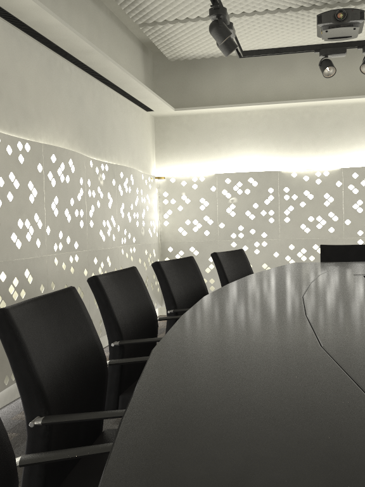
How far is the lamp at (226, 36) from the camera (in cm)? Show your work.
Edges: (220, 17), (226, 56)
True size ≈ 22.8 cm
Size in the image = √((226 − 220)² + (56 − 17)²) = 39 px
Focal length ≈ 560 px
Depth = focal length × true size / size in the image = 560 × 22.8 / 39 = 327.4 cm
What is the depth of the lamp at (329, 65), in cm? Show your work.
Edges: (329, 48), (329, 77)
True size ≈ 19.9 cm
Size in the image = 77 − 48 = 29 px
Depth = focal length × true size / size in the image = 560 × 19.9 / 29 = 384.3 cm
